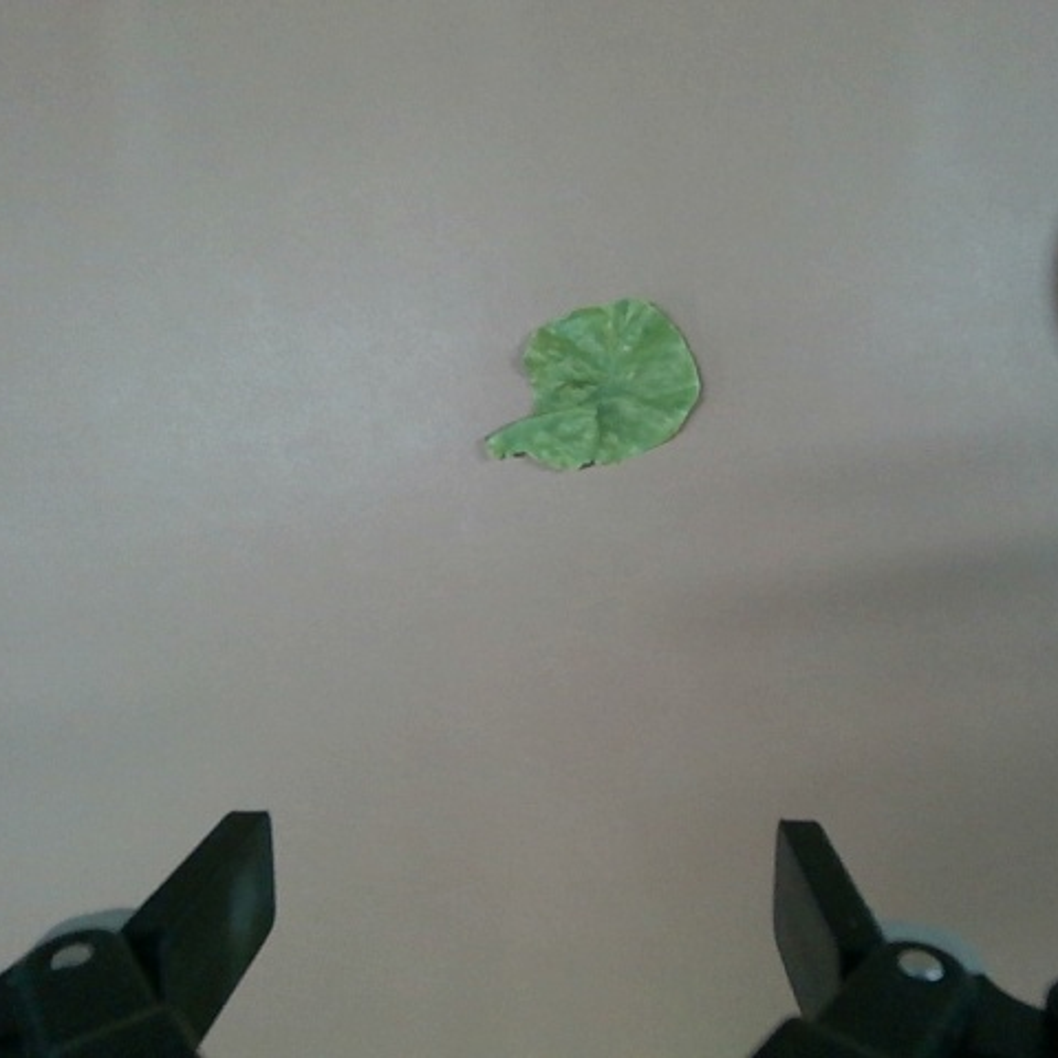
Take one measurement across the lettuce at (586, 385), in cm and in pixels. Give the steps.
True span ≈ 10.2 cm
Endpoints: (570, 313), (605, 464)
Span in the image = √((605 − 570)² + (464 − 313)²) = 155 px
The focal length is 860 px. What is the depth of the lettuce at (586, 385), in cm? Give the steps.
Depth = focal length × true span / span in the image = 860 × 10.2 / 155 = 56.6 cm
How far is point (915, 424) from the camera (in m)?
0.571
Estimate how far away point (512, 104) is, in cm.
55.4
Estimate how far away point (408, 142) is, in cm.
55.8
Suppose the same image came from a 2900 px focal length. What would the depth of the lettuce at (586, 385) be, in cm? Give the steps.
Depth = focal length × true span / span in the image = 2900 × 10.2 / 155 = 190.8 cm
